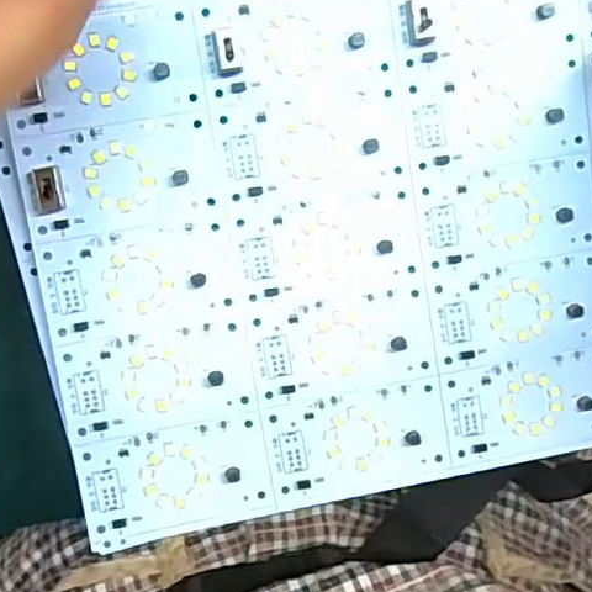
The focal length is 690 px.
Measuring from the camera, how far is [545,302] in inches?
9.24

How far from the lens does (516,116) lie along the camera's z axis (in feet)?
0.732

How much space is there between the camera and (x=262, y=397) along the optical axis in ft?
0.734

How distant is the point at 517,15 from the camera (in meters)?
0.217

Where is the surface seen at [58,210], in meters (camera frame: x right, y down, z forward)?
(-0.072, -0.026, 0.204)

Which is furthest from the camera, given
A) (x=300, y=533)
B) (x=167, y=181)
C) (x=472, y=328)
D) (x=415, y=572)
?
(x=300, y=533)

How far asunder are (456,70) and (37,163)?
0.434 feet

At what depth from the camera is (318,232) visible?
0.219 meters

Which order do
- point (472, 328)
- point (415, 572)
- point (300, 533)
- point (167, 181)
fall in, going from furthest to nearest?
point (300, 533), point (415, 572), point (472, 328), point (167, 181)

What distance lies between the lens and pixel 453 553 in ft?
1.015

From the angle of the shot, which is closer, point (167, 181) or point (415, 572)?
point (167, 181)

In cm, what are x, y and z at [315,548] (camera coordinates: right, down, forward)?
(0.8, 10.7, 30.0)

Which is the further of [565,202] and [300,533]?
[300,533]

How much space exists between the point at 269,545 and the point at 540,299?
0.153 m

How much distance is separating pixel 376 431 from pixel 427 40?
0.125m

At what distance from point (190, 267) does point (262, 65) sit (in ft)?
0.214

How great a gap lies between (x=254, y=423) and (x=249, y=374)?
1.6 centimetres

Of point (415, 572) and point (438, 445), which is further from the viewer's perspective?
point (415, 572)

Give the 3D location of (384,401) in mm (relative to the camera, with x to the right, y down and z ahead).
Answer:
(29, 34, 231)

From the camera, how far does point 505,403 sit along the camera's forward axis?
238 millimetres

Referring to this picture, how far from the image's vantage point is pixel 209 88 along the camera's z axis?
20.7 centimetres

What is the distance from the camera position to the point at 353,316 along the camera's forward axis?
225 millimetres
